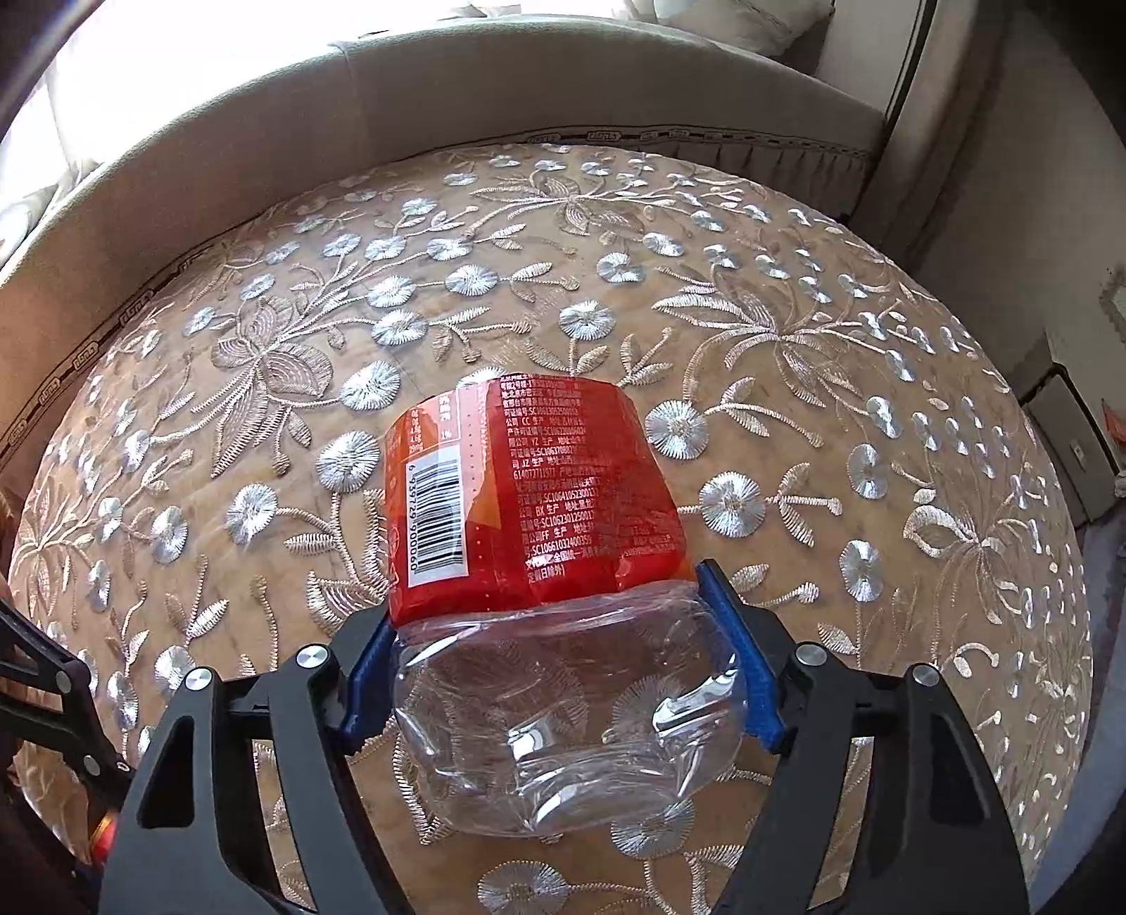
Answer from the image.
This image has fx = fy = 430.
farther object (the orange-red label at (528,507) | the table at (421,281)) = table
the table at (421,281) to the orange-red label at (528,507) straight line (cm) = 15.9
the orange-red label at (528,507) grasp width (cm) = 7.3
